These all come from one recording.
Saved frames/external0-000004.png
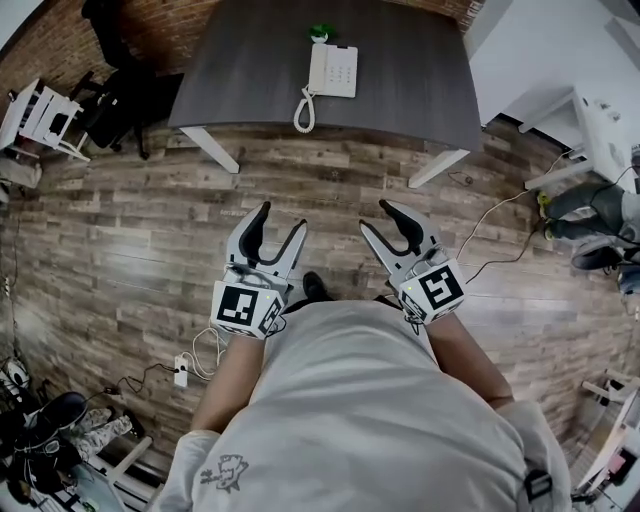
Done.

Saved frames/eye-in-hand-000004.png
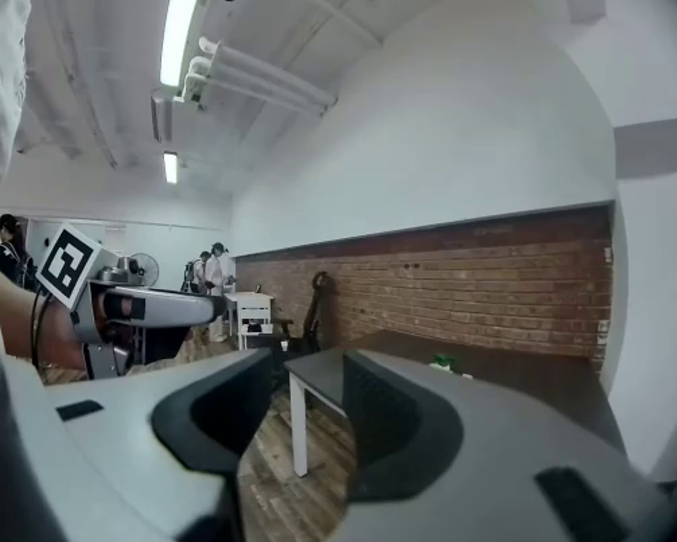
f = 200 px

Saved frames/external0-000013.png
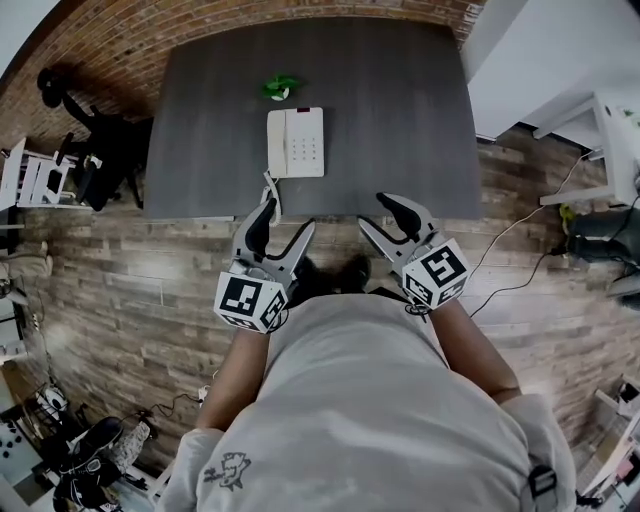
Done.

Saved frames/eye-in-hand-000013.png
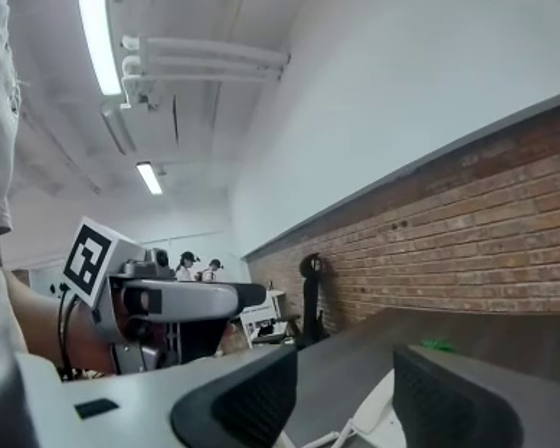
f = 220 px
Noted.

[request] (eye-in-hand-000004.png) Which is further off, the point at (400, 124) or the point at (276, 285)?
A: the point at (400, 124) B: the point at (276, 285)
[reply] B: the point at (276, 285)
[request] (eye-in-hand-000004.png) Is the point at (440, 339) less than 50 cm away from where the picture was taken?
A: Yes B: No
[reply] B: No
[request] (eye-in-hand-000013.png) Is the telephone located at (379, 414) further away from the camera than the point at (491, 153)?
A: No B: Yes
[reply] A: No
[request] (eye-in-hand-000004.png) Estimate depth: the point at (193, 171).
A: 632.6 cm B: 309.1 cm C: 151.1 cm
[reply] B: 309.1 cm
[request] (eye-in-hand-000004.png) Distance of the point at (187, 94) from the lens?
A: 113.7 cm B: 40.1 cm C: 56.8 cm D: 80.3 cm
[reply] A: 113.7 cm
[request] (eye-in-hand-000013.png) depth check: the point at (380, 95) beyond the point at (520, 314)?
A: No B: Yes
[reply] B: Yes
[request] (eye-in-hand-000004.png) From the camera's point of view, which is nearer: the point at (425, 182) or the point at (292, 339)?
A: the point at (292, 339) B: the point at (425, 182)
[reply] B: the point at (425, 182)
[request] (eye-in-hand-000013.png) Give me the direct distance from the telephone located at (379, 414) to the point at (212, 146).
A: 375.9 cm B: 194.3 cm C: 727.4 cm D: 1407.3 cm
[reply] A: 375.9 cm
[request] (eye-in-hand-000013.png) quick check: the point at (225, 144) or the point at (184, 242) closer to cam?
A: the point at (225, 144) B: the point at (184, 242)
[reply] A: the point at (225, 144)
